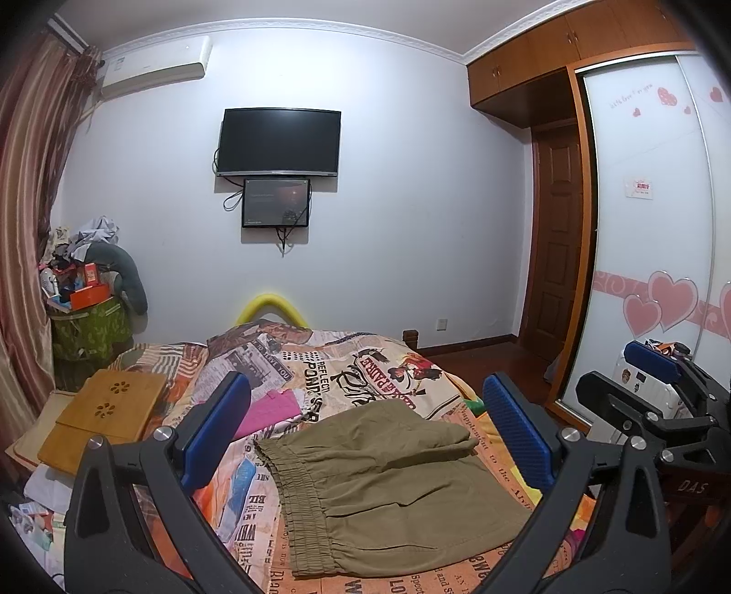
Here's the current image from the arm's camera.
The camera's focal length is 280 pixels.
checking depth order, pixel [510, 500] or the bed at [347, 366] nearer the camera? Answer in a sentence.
Between the bed at [347, 366] and pixel [510, 500], the nearer to the camera turns out to be pixel [510, 500].
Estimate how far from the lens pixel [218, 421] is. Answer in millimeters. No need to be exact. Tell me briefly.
The camera sees pixel [218, 421] at a depth of 84 mm.
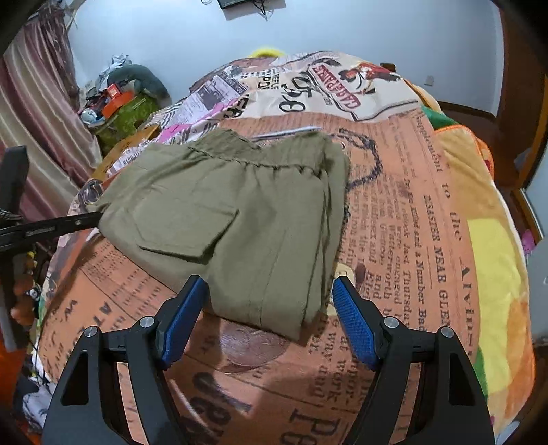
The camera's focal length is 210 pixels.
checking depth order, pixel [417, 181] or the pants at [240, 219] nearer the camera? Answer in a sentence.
Between the pants at [240, 219] and pixel [417, 181], the nearer to the camera turns out to be the pants at [240, 219].
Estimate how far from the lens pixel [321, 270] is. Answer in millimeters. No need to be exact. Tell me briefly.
The camera sees pixel [321, 270] at a depth of 119 mm.
